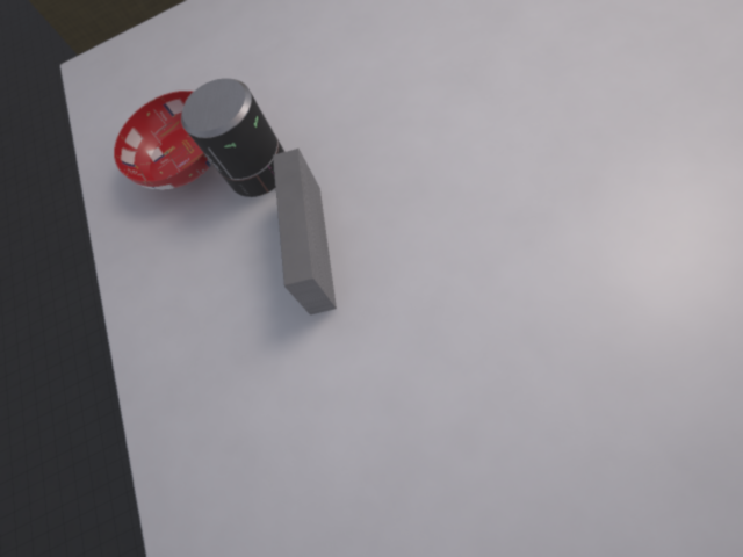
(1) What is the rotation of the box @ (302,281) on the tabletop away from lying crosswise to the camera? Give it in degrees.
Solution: 81
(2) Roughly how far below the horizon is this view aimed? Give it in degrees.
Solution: 62
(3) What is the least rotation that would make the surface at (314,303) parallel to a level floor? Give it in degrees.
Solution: 90
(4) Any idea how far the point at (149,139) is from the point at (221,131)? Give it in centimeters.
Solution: 21
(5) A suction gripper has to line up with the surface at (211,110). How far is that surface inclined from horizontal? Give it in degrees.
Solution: 0
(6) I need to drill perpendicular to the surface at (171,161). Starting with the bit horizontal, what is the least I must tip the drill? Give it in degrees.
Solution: 90
